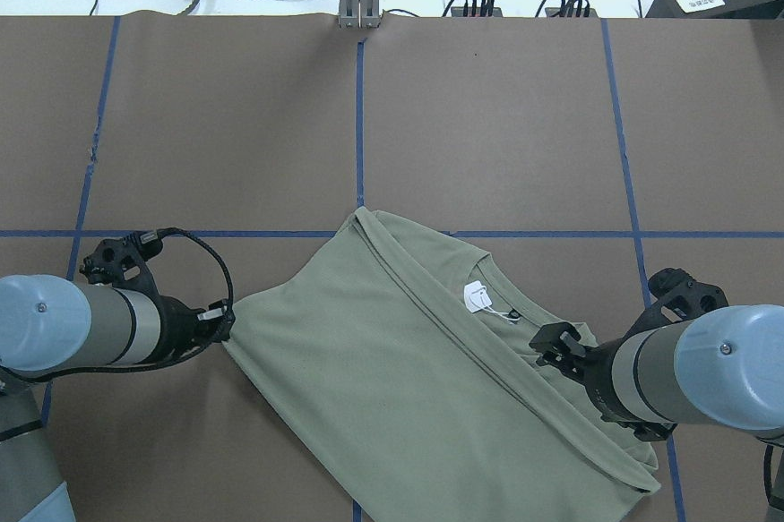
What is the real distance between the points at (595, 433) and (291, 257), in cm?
46.9
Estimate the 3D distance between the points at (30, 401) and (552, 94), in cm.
84.1
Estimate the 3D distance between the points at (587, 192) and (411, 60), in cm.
35.6
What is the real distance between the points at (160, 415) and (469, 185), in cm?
54.0
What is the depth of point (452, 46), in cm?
102.4
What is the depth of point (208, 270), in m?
0.882
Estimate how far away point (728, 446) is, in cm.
79.6
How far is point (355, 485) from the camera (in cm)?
76.4
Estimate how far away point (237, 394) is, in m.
0.816
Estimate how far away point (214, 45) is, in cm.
102.2
